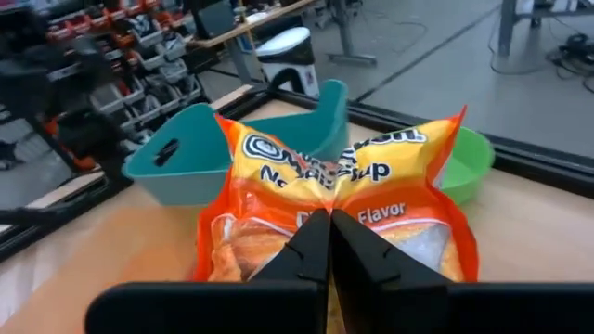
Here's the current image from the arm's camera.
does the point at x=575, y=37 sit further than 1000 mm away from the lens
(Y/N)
Y
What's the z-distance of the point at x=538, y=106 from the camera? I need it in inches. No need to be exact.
It's about 68 in away.
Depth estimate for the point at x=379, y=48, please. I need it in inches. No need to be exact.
Its depth is about 123 in.
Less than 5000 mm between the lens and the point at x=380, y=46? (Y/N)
Y
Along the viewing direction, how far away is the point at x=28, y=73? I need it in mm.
Its depth is about 330 mm.
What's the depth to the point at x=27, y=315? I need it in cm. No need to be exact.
39 cm from the camera.
